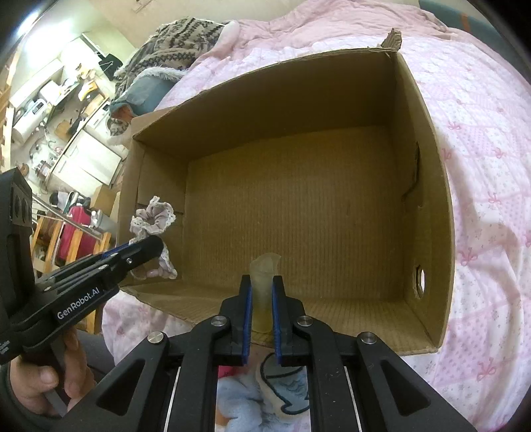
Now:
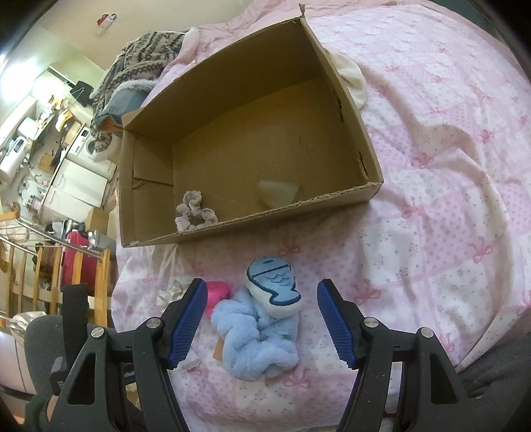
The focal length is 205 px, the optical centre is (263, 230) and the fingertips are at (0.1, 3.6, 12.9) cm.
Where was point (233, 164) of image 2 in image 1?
[258, 213]
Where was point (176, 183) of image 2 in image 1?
[186, 211]
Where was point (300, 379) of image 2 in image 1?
out of view
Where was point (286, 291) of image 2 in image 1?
[299, 401]
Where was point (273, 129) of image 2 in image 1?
[317, 182]
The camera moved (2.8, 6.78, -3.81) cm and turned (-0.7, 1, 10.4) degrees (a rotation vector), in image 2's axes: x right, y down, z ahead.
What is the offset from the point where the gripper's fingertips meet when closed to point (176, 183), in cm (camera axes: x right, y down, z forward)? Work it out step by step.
Match in image 1: (186, 211)
Lens distortion: too large to triangulate
Estimated depth ≈ 30.8 cm
Right of the camera ≈ -14.4 cm
Down from the camera ≈ -7.8 cm
Offset = (right, down, depth) − fingertips = (-14.4, -7.8, 30.8) − (0.1, 3.6, 12.9) = (-14.5, -11.4, 17.9) cm
Would closing now pinch that exact spot? no
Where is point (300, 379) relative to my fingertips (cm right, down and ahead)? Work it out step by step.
Match in image 1: out of view, so can't triangulate
Estimated depth ≈ 13.5 cm
Right of the camera ≈ 3.0 cm
Down from the camera ≈ 12.4 cm
Offset = (right, down, depth) − fingertips = (3.0, 12.4, 13.5) − (0.1, 3.6, 12.9) = (2.9, 8.8, 0.6) cm
Would closing now pinch that exact spot? no
